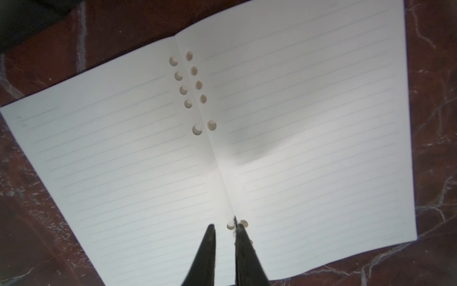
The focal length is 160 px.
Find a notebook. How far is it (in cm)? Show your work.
Pixel: (250, 118)
Opposite edges: (56, 203), (408, 97)
Size in the image = √((408 − 56)² + (203 − 97)²) = 368 px
Physical size ≈ 29.8 cm
Depth = focal length × physical size / size in the image = 160 × 29.8 / 368 = 13.0 cm
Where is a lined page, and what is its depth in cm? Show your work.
Pixel: (300, 66)
Opposite edges: (216, 155), (407, 98)
Size in the image = √((407 − 216)² + (155 − 98)²) = 199 px
Physical size ≈ 14.7 cm
Depth = focal length × physical size / size in the image = 160 × 14.7 / 199 = 11.8 cm
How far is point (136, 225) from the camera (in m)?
0.147
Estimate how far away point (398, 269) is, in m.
0.157
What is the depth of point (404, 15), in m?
0.106
